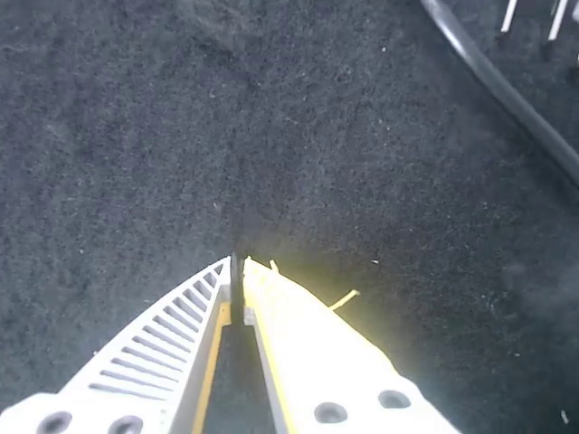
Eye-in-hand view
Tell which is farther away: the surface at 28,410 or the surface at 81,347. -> the surface at 81,347
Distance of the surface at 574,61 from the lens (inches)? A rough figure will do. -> roughly 5 in
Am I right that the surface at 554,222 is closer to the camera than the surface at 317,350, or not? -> no
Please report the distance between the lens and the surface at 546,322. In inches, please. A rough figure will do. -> roughly 5 in
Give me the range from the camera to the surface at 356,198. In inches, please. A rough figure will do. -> roughly 5 in
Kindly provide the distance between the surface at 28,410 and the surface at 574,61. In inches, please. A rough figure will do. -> roughly 6 in
